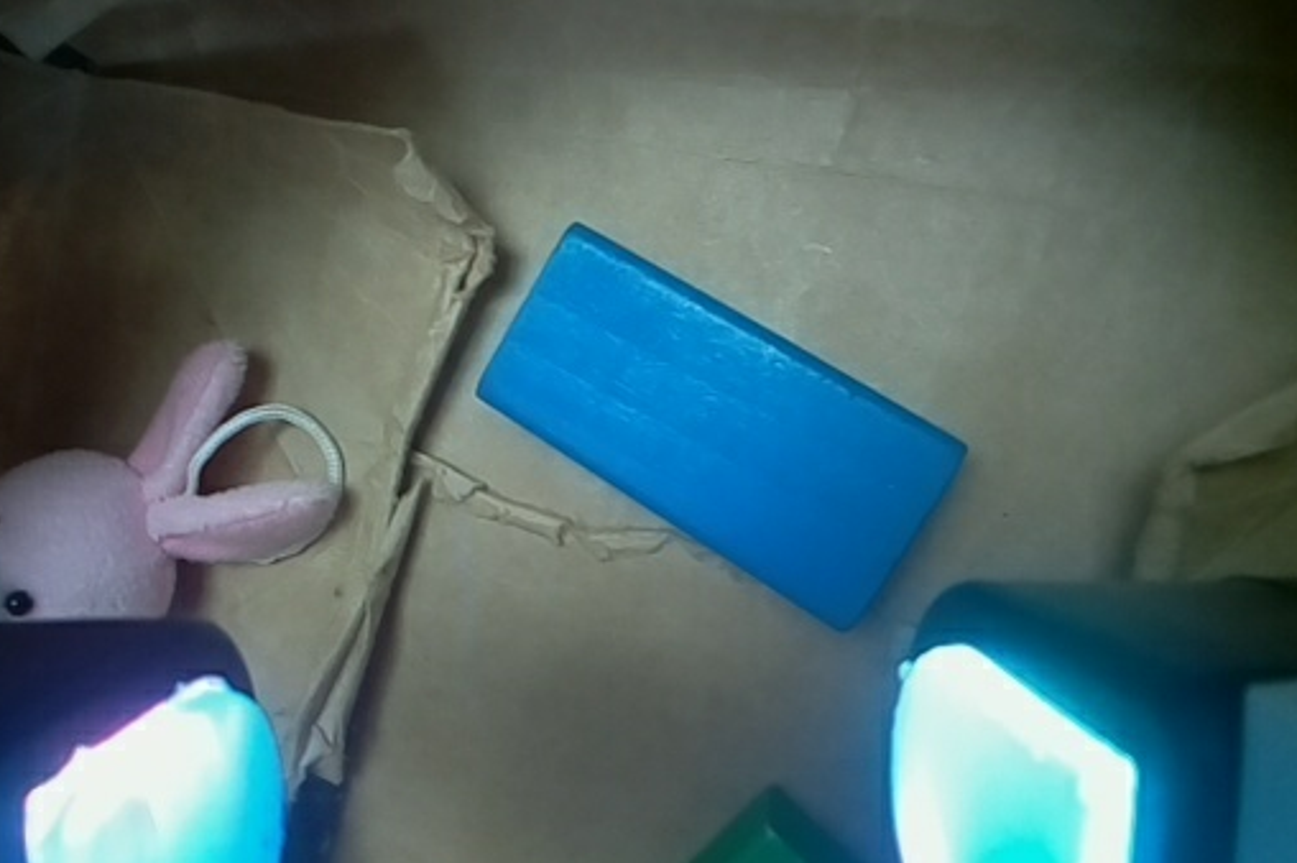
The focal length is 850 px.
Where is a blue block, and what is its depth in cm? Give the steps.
Pixel: (723, 420)
Opposite edges: (518, 308), (912, 545)
Size in pixels = √((912 − 518)² + (545 − 308)²) = 460 px
Actual size ≈ 6.3 cm
Distance from the camera = focal length × actual size / size in pixels = 850 × 6.3 / 460 = 11.6 cm
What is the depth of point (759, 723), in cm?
12.7
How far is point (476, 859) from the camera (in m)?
0.139
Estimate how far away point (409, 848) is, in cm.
14.2
